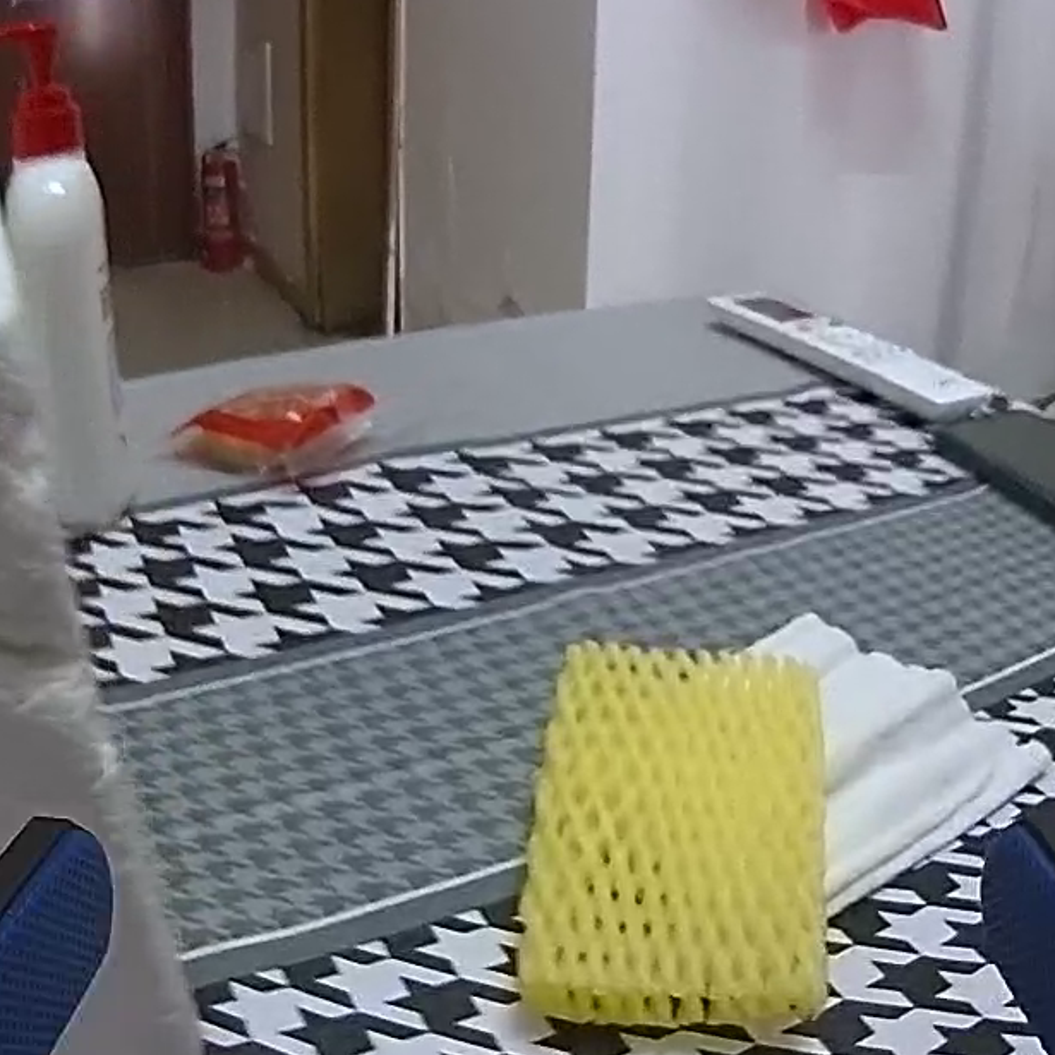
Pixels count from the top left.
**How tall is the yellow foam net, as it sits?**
Approximately 2.7 cm

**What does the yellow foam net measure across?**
Approximately 6.7 cm

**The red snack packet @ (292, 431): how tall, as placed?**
Approximately 2.6 cm

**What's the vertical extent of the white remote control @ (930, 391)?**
Approximately 1.8 cm

